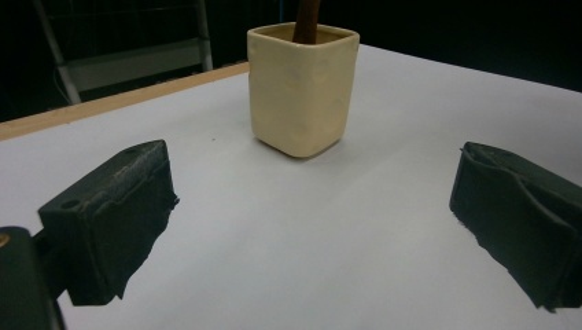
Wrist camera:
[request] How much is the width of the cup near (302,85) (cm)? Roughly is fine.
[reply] Around 10 cm, I'd say.
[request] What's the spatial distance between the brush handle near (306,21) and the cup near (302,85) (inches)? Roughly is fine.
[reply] approx 2 in
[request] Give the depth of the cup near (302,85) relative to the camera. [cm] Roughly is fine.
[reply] 25 cm, roughly.
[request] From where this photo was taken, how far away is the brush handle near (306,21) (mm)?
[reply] It's roughly 247 mm from the lens.
